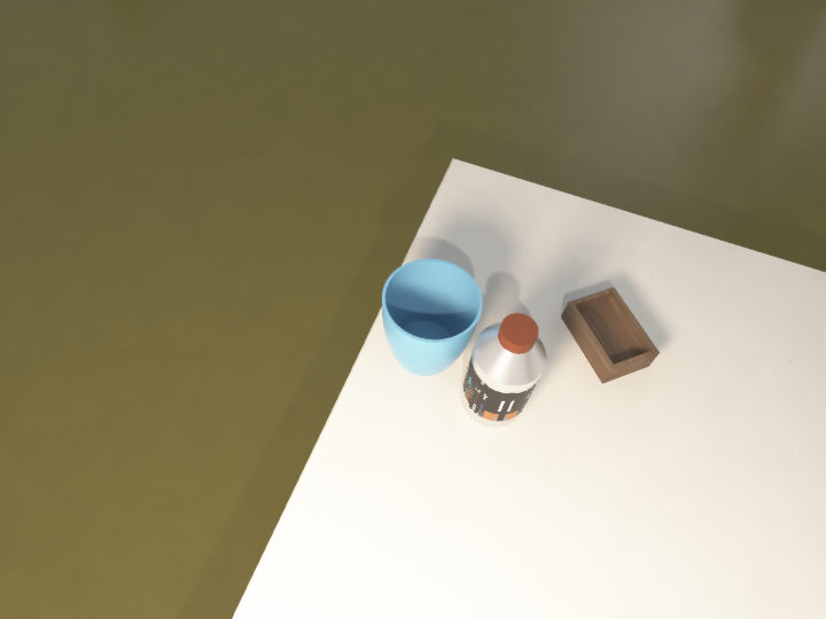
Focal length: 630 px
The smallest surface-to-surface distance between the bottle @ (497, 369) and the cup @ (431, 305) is 0.8 cm.
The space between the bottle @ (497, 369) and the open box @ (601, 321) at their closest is 7.7 cm.
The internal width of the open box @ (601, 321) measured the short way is 4.5 cm.
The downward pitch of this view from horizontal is 57°.
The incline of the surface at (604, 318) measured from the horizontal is 0°.
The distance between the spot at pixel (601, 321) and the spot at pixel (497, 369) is 19.3 cm.
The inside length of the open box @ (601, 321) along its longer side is 7.2 cm.
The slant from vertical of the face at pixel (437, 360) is 7°.
